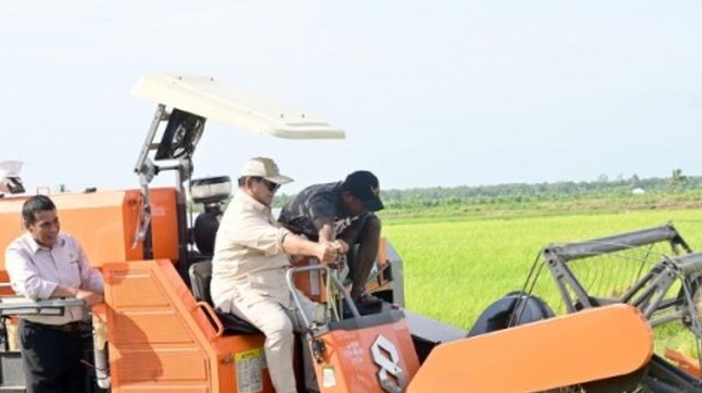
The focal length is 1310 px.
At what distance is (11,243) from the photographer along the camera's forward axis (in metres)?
7.32

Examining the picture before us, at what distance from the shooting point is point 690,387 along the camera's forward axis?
5740 mm

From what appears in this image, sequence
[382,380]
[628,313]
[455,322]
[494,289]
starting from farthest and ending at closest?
[494,289] > [455,322] > [382,380] > [628,313]

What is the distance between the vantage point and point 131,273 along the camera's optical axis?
6809 millimetres

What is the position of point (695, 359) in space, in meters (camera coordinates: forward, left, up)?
(7.13, -1.87, -0.89)

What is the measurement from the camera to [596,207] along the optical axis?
6518cm

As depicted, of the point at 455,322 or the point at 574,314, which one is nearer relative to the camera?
the point at 574,314

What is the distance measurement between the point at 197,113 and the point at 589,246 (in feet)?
7.01

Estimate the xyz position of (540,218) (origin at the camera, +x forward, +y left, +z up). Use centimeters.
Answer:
(4786, -692, -79)

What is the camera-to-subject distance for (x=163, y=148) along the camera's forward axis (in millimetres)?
7222

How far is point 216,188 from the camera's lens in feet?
24.8

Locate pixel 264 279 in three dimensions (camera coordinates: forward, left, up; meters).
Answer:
(6.69, 0.44, -0.42)

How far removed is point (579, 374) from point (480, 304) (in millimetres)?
10727

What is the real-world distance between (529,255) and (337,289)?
18008 millimetres

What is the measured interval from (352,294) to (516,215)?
2096 inches

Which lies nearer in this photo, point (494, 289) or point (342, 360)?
point (342, 360)

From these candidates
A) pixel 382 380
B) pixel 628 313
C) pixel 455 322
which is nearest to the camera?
pixel 628 313

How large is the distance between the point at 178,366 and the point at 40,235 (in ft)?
3.34

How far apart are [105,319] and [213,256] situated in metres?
0.66

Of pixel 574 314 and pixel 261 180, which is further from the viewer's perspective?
pixel 261 180

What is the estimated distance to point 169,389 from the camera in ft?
22.0

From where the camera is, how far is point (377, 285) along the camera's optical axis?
9.19 meters

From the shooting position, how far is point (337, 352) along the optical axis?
20.7 feet
